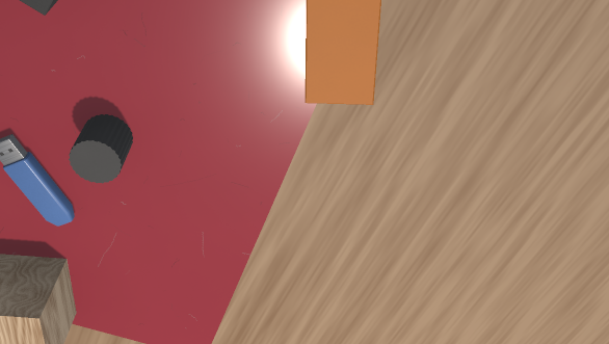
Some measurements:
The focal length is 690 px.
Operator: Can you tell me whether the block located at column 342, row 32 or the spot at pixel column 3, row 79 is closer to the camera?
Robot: the block located at column 342, row 32
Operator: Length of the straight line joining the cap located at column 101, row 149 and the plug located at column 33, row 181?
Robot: 5.3 centimeters
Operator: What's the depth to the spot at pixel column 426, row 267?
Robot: 36.8 centimeters
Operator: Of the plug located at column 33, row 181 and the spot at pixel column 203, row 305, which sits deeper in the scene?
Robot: the spot at pixel column 203, row 305
